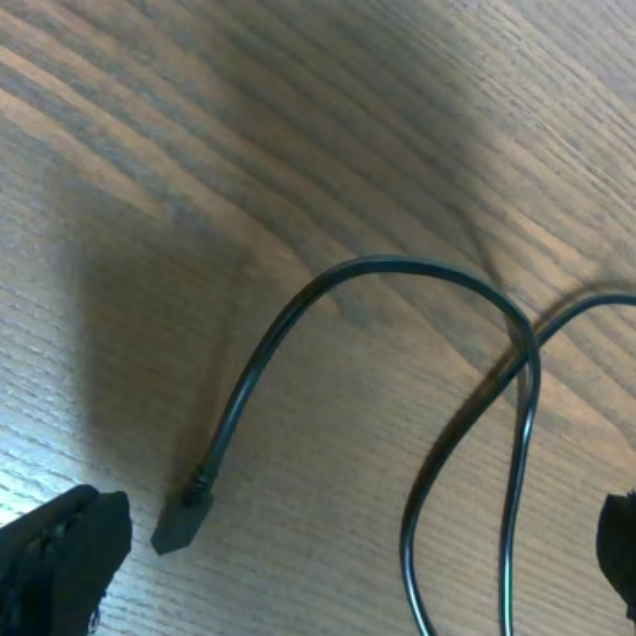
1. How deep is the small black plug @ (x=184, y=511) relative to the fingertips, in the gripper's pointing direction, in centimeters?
5.7
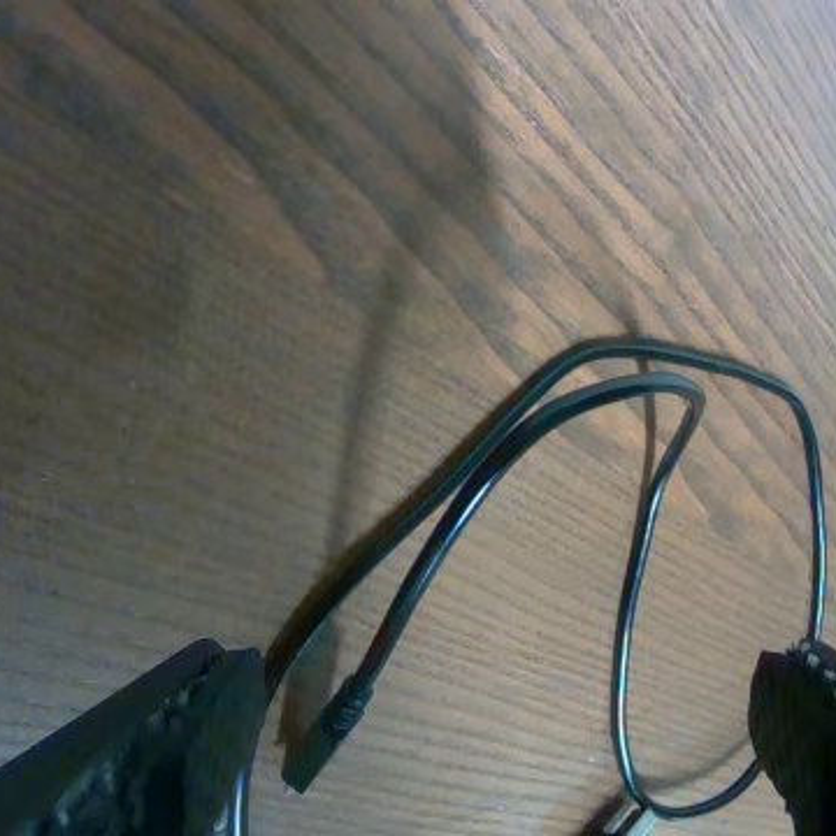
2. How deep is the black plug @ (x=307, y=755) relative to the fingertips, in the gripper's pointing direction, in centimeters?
4.7
